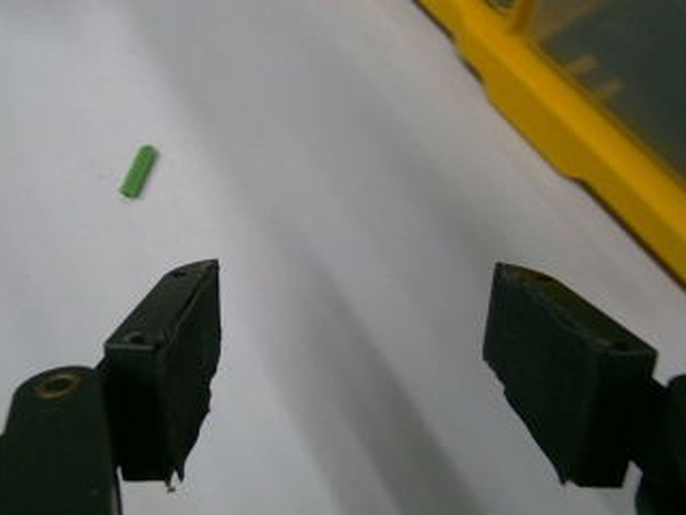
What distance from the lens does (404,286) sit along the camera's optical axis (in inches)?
7.15

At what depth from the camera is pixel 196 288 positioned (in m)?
0.09

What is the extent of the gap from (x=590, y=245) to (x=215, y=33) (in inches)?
7.87

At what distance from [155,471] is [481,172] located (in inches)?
6.73

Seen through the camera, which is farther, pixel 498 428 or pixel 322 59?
pixel 322 59

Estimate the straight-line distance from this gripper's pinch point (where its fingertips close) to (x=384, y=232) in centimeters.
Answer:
8.0

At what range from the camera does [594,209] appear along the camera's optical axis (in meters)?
0.19

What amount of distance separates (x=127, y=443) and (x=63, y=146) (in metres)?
0.19

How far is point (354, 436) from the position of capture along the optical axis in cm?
16.1

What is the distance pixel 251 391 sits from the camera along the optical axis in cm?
16.6

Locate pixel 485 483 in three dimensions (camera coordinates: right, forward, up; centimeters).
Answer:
(4.6, 15.6, -7.4)

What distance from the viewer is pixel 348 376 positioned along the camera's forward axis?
168 mm

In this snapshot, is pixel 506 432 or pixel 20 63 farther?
pixel 20 63

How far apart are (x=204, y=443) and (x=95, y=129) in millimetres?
152

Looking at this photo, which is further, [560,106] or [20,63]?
[20,63]

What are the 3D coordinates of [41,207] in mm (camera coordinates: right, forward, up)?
(-133, 196, 22)

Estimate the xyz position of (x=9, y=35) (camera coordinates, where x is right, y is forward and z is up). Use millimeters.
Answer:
(-179, 236, 119)

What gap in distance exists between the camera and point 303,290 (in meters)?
0.18

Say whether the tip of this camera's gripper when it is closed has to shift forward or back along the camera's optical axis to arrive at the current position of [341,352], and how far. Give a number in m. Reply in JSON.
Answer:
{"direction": "forward", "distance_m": 0.059}

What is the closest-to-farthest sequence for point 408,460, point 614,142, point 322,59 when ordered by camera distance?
point 408,460
point 614,142
point 322,59

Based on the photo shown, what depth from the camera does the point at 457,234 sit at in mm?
189

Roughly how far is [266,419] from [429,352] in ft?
0.21

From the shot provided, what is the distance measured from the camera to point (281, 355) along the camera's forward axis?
0.562 ft

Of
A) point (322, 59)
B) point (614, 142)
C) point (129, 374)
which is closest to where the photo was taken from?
point (129, 374)

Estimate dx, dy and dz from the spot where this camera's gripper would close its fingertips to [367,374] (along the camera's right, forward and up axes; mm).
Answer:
(8, 56, -36)

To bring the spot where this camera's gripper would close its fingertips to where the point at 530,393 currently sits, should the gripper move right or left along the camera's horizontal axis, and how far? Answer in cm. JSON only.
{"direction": "right", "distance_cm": 3.4}

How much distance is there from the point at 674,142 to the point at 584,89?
38 millimetres
